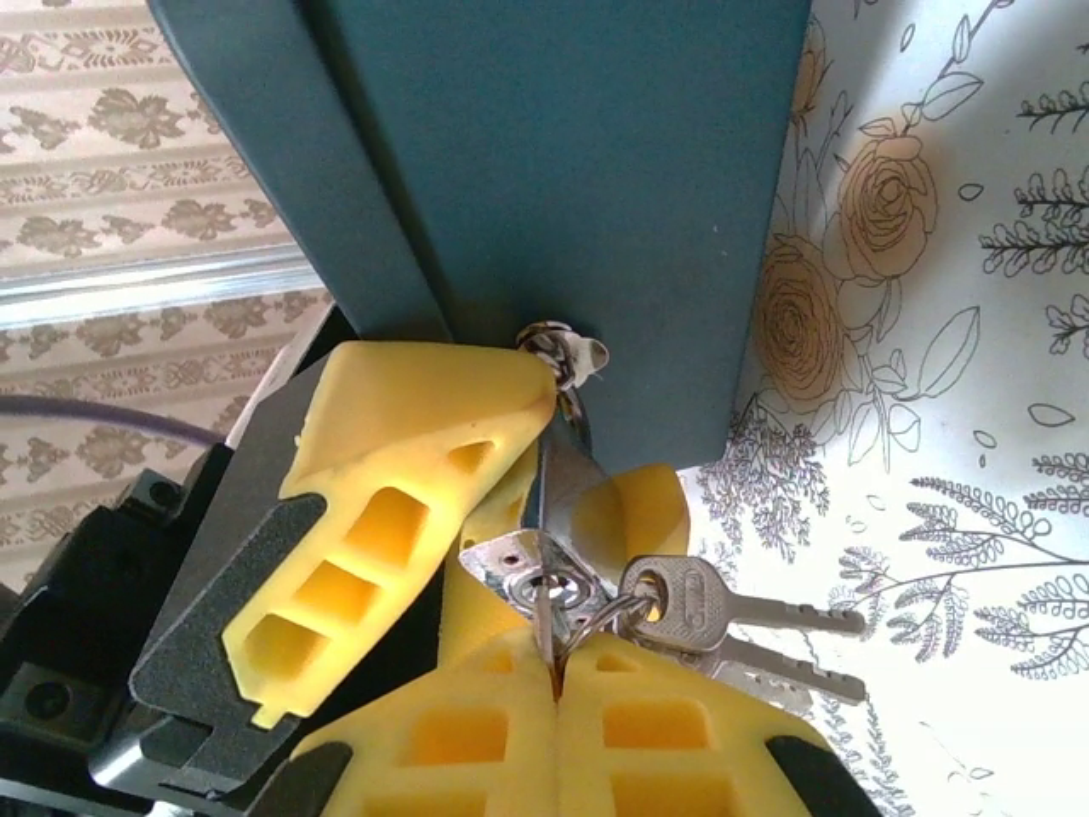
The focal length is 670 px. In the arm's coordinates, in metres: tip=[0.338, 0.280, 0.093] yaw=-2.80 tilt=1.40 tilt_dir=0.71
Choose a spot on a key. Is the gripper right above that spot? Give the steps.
Key: pixel (545, 618)
Where the gripper would land: (1040, 559)
Gap right in the picture ≈ -0.003 m
Gap up in the picture ≈ 0.006 m (measured in the arm's xy plane; from this camera angle, the point appears below the landing spot)
Picture right, in the arm's axes = (cos(yaw), sin(yaw)) = (cos(-2.80), sin(-2.80)) = (-0.942, -0.335)
Picture up, in the arm's axes = (-sin(yaw), cos(yaw)) = (0.335, -0.942)
Move = gap right × picture right + gap up × picture up = -0.003 × (-0.942, -0.335) + 0.006 × (0.335, -0.942) = (0.005, -0.005) m
Goal = tip + move = (0.338, 0.280) + (0.005, -0.005) = (0.343, 0.275) m
Distance to move = √(0.005² + (-0.005)²) = 0.007 m
Lined up (within 0.02 m)? 0.007 < 0.02, so yes
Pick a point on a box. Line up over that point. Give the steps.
Box: pixel (581, 169)
Where the gripper would land: (1040, 559)
Gap right in the picture ≈ -0.053 m
Gap up in the picture ≈ 0.045 m
Picture right, in the arm's axes = (cos(yaw), sin(yaw)) = (cos(-2.80), sin(-2.80)) = (-0.942, -0.335)
Picture up, in the arm's axes = (-sin(yaw), cos(yaw)) = (0.335, -0.942)
Move = gap right × picture right + gap up × picture up = -0.053 × (-0.942, -0.335) + 0.045 × (0.335, -0.942) = (0.065, -0.025) m
Goal = tip + move = (0.338, 0.280) + (0.065, -0.025) = (0.403, 0.255) m
Distance to move = √(0.065² + (-0.025)²) = 0.070 m
Lined up already (within 0.02 m)? 0.070 ≥ 0.02, so no
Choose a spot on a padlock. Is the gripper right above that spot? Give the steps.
Padlock: pixel (555, 548)
Where the gripper would land: (1040, 559)
Gap right in the picture ≈ -0.013 m
Gap up in the picture ≈ 0.009 m
Picture right, in the arm's axes = (cos(yaw), sin(yaw)) = (cos(-2.80), sin(-2.80)) = (-0.942, -0.335)
Picture up, in the arm's axes = (-sin(yaw), cos(yaw)) = (0.335, -0.942)
Move = gap right × picture right + gap up × picture up = -0.013 × (-0.942, -0.335) + 0.009 × (0.335, -0.942) = (0.015, -0.004) m
Goal = tip + move = (0.338, 0.280) + (0.015, -0.004) = (0.353, 0.276) m
Distance to move = √(0.015² + (-0.004)²) = 0.016 m
Lined up (within 0.02 m)? 0.016 < 0.02, so yes
